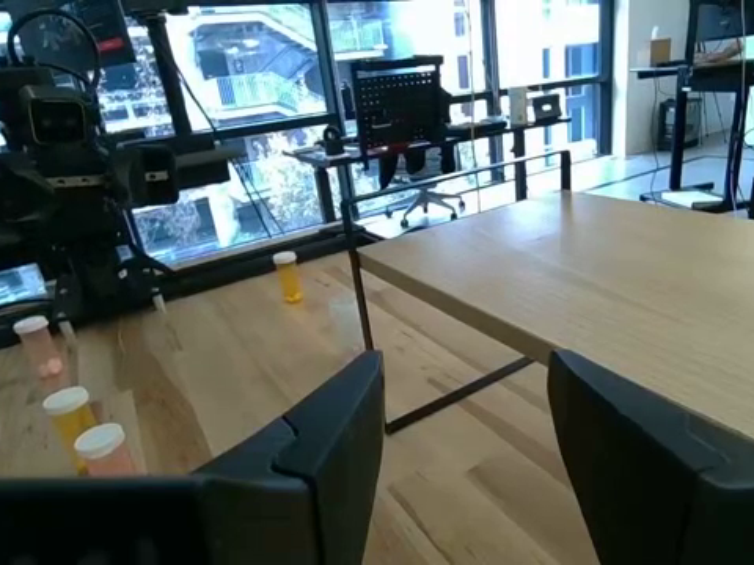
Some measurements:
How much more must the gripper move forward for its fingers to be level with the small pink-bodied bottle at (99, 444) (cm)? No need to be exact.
about 15 centimeters
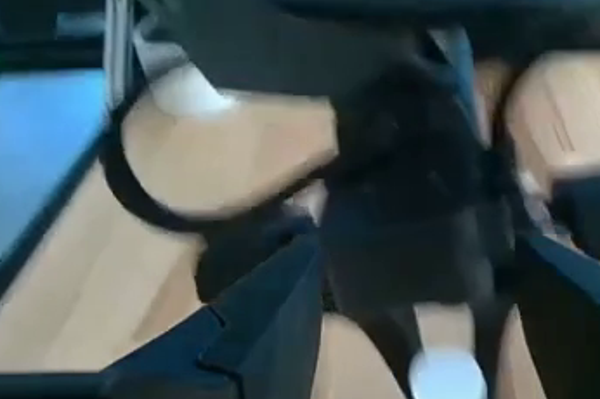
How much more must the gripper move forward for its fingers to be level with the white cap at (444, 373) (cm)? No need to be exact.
about 7 centimeters
